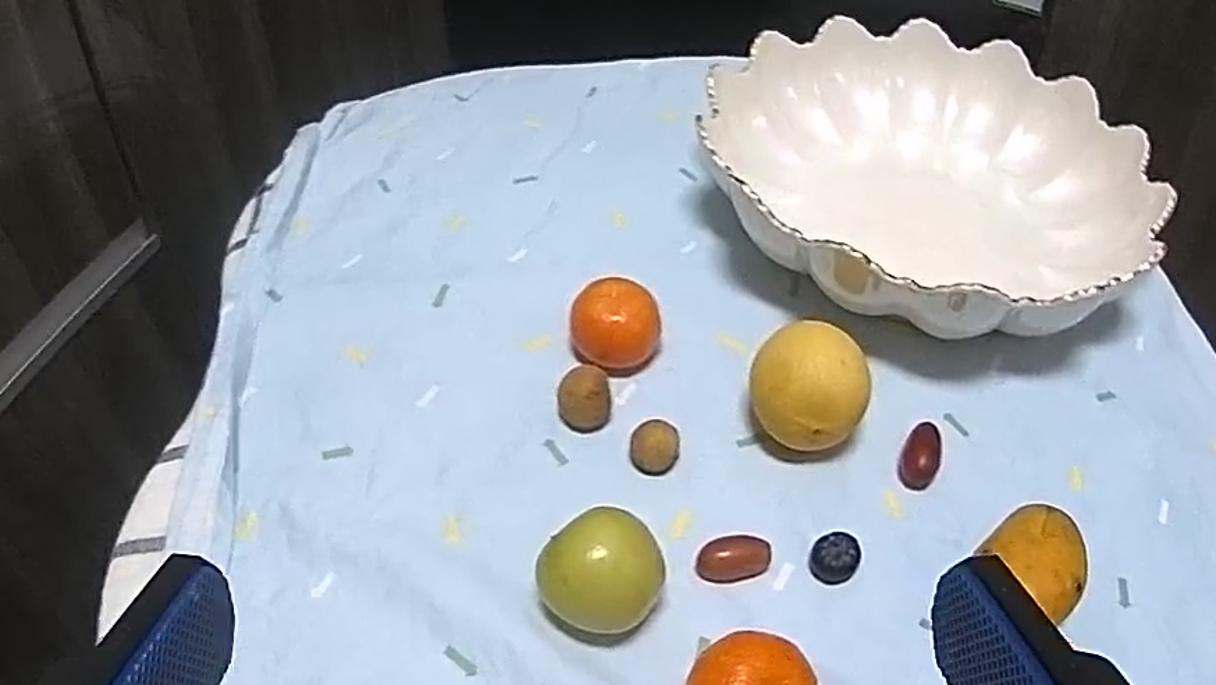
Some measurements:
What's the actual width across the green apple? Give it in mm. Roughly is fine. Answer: Just about 46 mm.
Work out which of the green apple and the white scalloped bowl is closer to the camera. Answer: The green apple, I think.
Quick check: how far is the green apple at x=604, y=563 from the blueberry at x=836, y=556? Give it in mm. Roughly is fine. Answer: 100 mm
